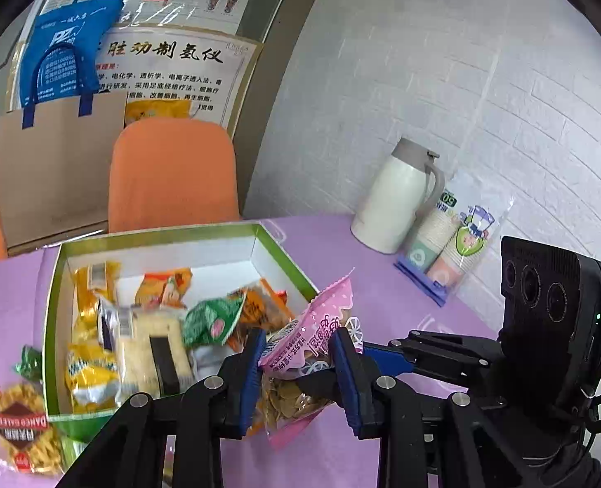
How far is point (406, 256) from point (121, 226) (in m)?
0.680

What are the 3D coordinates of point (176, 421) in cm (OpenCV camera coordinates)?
(-3.7, 5.1, 5.5)

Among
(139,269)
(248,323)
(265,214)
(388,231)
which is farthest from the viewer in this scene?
(265,214)

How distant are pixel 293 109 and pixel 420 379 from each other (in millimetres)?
934

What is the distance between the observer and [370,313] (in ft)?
1.231

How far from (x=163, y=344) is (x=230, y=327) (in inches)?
2.25

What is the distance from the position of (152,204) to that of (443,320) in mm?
707

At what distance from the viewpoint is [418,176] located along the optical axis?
476 millimetres

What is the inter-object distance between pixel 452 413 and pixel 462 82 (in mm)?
668

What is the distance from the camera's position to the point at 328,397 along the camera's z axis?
10.9 centimetres

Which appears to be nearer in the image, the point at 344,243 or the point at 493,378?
the point at 493,378

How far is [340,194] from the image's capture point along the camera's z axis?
0.759 m

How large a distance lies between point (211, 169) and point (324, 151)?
36.3cm

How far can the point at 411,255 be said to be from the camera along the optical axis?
0.513 m

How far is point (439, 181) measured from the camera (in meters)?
0.433

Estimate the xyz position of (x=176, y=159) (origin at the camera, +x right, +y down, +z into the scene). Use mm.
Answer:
(-314, -224, 571)

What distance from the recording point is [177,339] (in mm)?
179

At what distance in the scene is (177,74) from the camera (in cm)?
66.9

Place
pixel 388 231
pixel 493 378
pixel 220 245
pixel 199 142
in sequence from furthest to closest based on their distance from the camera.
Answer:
pixel 199 142 → pixel 388 231 → pixel 220 245 → pixel 493 378

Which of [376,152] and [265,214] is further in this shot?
[265,214]

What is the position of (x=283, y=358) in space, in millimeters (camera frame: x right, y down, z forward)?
(-9, 56, 116)

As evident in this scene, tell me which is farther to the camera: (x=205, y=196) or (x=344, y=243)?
(x=205, y=196)

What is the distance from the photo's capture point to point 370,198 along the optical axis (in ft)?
1.790
